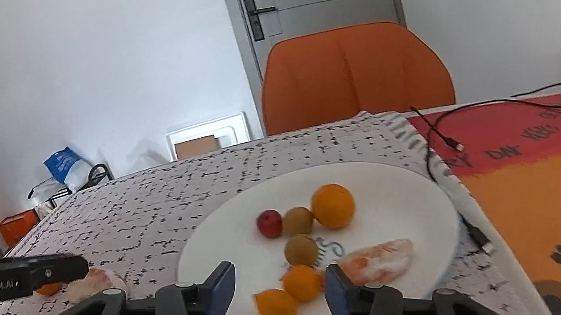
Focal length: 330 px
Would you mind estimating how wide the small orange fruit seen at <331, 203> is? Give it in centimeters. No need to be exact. I'd put it at 4 centimeters.
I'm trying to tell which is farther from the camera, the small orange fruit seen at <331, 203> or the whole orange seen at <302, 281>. It would be the small orange fruit.
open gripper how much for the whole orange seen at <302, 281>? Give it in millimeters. Just about 25 millimeters.
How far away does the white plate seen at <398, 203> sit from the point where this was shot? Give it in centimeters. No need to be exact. Depth: 26 centimeters.
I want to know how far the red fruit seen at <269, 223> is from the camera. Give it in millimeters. It's roughly 286 millimeters from the lens.
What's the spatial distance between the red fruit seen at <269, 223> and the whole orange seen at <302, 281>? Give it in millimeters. About 85 millimeters.
